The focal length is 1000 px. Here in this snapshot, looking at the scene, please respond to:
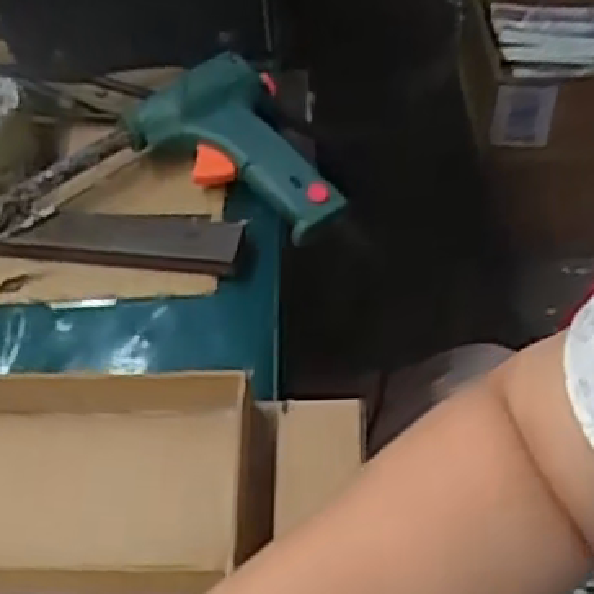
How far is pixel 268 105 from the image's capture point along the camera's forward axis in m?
0.631

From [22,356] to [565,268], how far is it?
1007 millimetres

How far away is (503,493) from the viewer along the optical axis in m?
0.388

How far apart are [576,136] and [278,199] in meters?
0.805

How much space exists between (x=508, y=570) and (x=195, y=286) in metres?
0.260

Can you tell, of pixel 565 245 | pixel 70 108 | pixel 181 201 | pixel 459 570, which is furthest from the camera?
pixel 565 245

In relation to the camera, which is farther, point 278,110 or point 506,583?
point 278,110

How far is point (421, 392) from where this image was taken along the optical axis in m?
0.836

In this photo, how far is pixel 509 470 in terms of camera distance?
0.391m

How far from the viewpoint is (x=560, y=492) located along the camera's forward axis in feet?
1.292

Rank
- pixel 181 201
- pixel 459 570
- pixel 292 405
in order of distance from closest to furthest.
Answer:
pixel 459 570 < pixel 292 405 < pixel 181 201

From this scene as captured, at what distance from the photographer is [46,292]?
584 mm

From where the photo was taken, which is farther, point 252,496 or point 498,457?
point 252,496

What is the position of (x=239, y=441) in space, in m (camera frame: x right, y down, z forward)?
(-0.030, 0.074, 0.509)

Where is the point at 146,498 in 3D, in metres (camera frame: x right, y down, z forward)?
(-0.081, 0.108, 0.528)

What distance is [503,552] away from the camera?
38.6 cm

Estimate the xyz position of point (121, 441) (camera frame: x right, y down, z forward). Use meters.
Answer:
(-0.093, 0.076, 0.522)

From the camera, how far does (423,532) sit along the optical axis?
0.379 meters

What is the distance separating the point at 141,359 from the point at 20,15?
37.1cm

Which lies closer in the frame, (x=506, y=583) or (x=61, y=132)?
(x=506, y=583)

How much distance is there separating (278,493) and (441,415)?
0.455 ft

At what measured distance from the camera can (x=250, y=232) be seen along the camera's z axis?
588 mm

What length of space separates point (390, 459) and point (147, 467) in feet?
0.572
